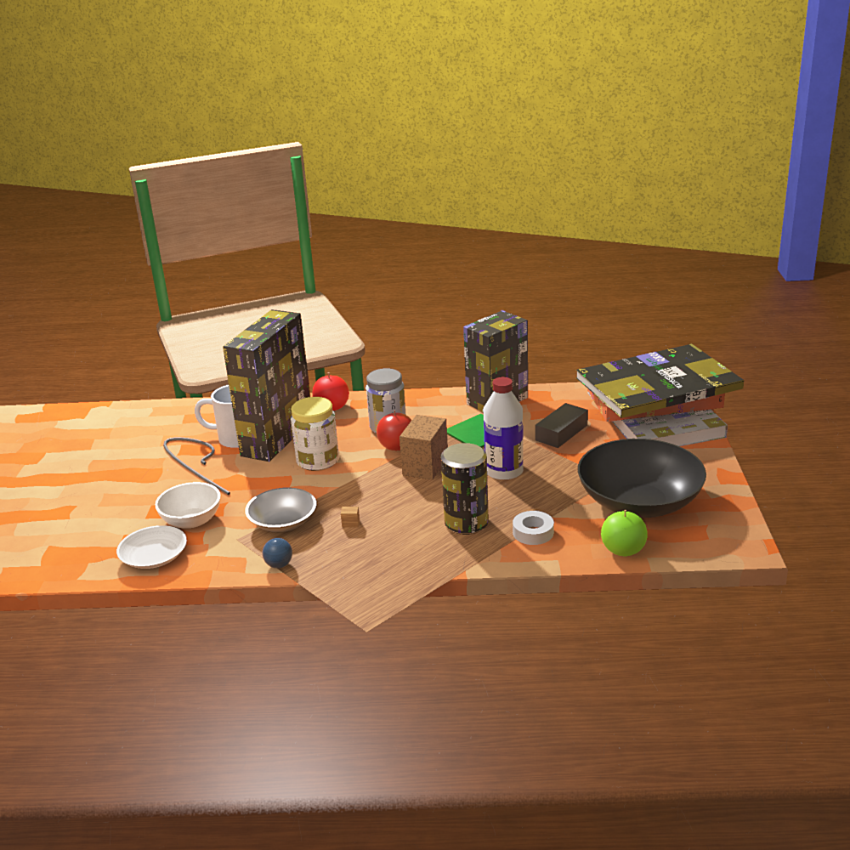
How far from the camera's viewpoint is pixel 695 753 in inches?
78.31

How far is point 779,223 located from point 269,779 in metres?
2.976

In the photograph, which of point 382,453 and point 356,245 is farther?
point 356,245

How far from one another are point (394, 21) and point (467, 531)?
3.248 metres

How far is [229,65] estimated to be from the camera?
4.694 meters

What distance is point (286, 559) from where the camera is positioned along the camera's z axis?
151.4 cm

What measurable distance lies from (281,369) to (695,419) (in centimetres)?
69.3

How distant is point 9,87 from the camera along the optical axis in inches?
207.05

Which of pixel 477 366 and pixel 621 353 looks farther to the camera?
pixel 621 353

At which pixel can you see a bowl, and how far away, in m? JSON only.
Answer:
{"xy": [280, 509], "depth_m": 1.657}

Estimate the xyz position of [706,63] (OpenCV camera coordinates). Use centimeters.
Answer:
(101.8, -130.6, 388.4)

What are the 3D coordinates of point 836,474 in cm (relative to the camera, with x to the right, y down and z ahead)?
(106.4, 12.8, 277.8)

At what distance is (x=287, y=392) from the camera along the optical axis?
5.943 feet

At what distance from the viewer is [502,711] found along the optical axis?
210.8 centimetres

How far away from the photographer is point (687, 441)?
1768 millimetres

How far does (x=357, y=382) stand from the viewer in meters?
2.558

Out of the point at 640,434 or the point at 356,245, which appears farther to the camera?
the point at 356,245

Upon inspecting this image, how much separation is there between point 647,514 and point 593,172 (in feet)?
9.674

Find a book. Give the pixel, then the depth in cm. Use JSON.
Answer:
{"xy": [658, 380], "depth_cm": 180.9}
